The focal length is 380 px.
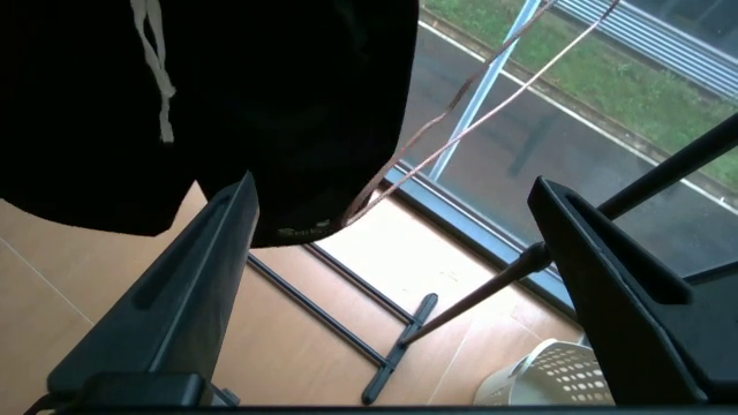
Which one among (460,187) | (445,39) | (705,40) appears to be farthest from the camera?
(460,187)

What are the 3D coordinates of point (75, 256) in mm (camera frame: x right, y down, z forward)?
(-911, 157, 1149)

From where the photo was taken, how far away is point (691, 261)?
3.470ft

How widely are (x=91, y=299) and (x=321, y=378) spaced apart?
2.390 feet

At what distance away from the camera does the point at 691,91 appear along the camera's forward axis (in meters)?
0.869

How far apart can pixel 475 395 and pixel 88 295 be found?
1.221m

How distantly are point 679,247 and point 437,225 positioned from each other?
724 millimetres

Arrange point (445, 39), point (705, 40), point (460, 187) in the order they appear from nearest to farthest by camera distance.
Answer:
point (705, 40) → point (445, 39) → point (460, 187)

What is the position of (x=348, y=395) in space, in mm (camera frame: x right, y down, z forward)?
(-53, 567, 1106)

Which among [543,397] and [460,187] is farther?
[460,187]

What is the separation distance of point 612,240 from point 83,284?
138.7 centimetres

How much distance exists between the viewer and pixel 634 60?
872mm

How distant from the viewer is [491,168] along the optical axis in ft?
4.586

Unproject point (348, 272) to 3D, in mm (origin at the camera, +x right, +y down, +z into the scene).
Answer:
(-60, 225, 1265)

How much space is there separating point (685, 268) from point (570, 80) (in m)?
0.662

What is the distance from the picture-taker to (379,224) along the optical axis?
54.10 inches

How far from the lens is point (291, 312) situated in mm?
1187

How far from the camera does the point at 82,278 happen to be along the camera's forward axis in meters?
1.123

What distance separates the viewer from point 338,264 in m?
1.272

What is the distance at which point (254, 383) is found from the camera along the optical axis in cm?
108.0

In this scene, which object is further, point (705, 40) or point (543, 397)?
point (543, 397)

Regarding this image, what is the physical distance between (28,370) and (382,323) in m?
0.992
